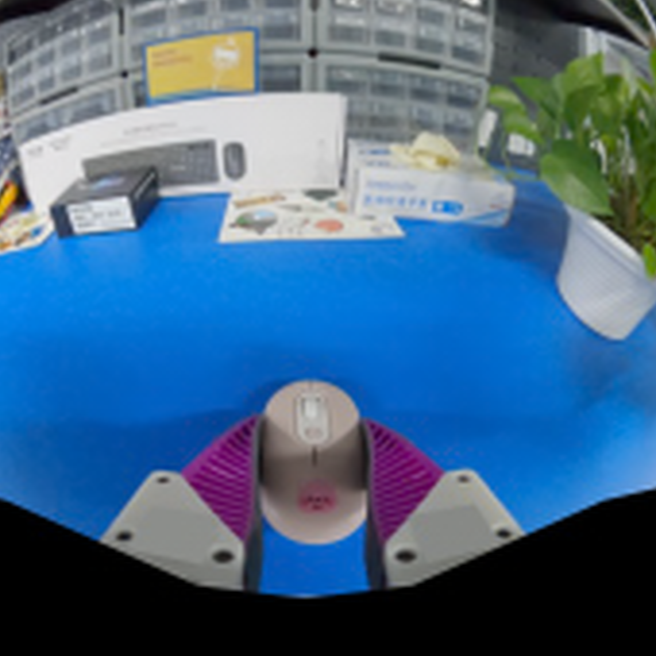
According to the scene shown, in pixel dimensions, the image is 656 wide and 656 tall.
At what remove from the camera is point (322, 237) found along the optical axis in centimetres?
36.4

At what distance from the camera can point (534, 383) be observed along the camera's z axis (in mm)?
236

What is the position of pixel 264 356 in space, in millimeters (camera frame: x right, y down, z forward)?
(-47, 22, 247)

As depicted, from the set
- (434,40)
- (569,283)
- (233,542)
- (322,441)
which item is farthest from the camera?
(434,40)

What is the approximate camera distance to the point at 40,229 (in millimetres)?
368

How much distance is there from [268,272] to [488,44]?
0.502 metres

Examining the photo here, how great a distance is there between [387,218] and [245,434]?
34.0 cm

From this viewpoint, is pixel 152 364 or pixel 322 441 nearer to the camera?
pixel 322 441

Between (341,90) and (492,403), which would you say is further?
(341,90)

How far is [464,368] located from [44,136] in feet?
2.103

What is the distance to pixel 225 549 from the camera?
0.228 feet

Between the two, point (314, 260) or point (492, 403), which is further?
point (314, 260)

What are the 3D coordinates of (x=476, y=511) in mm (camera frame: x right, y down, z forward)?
(44, 55, 81)

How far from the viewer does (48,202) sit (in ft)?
1.280

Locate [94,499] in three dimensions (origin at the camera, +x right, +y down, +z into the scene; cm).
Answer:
(-14.1, 11.4, 15.1)

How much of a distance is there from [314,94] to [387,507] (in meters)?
0.449

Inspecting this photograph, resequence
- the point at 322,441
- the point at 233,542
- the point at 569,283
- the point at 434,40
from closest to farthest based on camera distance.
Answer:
the point at 233,542 < the point at 322,441 < the point at 569,283 < the point at 434,40

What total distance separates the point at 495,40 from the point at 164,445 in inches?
32.96

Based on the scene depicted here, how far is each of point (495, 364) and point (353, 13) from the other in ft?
1.553

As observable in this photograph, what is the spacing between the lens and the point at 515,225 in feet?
1.409

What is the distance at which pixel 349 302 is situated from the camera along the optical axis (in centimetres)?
29.3

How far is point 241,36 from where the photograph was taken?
28.0 cm

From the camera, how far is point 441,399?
0.227 meters
